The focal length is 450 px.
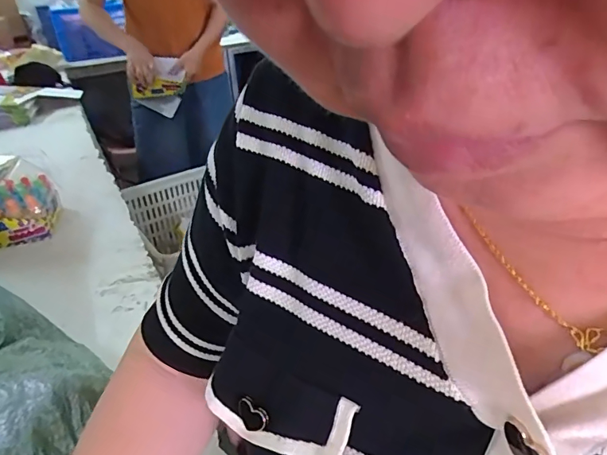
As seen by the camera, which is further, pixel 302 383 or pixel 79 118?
pixel 79 118

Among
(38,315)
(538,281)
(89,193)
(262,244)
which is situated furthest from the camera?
(89,193)

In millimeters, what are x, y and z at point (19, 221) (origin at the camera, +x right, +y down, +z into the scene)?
(-502, -11, 776)

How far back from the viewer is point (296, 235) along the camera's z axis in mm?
221

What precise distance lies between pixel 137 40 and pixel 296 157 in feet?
4.492

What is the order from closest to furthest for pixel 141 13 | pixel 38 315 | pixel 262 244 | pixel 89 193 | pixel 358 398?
1. pixel 358 398
2. pixel 262 244
3. pixel 38 315
4. pixel 89 193
5. pixel 141 13

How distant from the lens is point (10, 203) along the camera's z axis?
0.786 meters

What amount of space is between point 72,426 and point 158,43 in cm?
125.6

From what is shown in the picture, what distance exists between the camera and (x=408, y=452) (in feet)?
0.602

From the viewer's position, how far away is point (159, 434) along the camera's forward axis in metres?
0.328

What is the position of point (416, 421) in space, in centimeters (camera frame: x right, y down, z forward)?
(4.5, 7.8, 18.1)

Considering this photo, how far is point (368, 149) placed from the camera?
19.8 centimetres

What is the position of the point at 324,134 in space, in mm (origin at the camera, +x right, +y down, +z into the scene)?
(10, -45, 218)

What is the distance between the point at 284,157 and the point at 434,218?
0.290 ft

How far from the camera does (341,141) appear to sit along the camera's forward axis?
0.693ft

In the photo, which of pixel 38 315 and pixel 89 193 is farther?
pixel 89 193

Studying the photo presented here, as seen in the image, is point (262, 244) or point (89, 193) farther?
point (89, 193)

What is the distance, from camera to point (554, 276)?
15.4cm

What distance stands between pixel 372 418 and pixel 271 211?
10.8 cm

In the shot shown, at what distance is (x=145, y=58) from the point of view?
1345 millimetres

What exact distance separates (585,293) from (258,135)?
0.532ft

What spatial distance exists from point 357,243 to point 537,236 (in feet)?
0.240

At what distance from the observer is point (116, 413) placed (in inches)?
12.80
